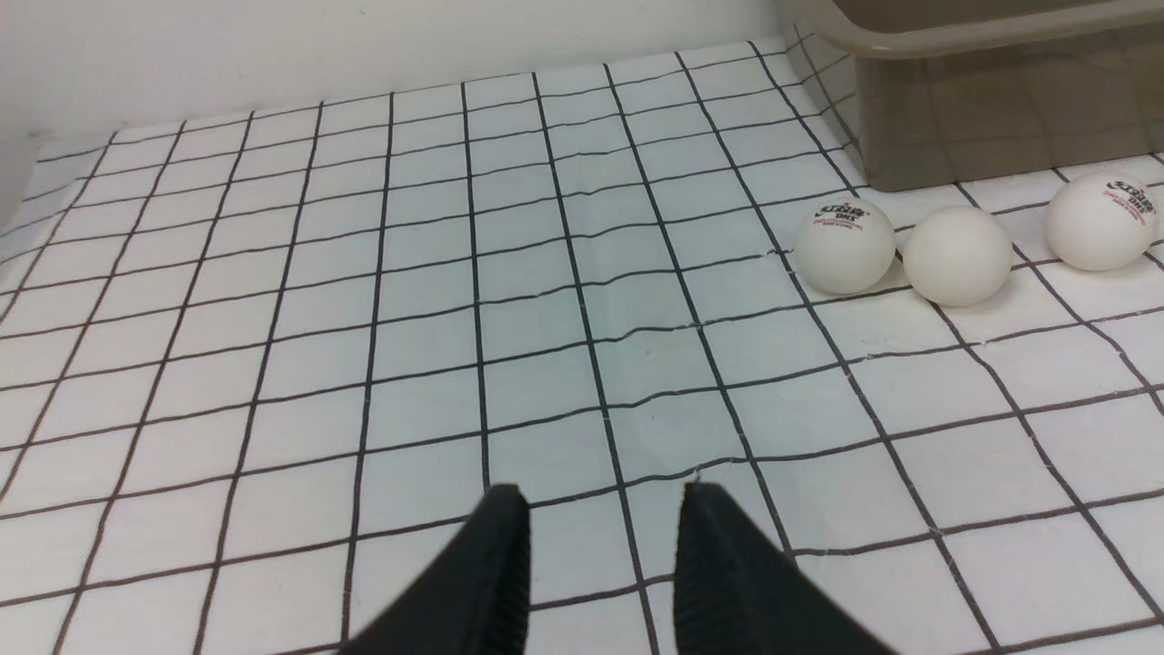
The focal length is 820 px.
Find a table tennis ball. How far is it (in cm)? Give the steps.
Location: (1101, 212)
Endpoints: (1102, 173), (1102, 270)
Apparent size = 270 - 173 = 97 px
Actual size: about 3.8 cm
Distance from the camera = focal length * actual size / apparent size = 820 * 3.8 / 97 = 32.1 cm
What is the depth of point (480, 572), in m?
0.09
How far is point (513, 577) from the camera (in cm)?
9.9
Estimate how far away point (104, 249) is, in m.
0.44
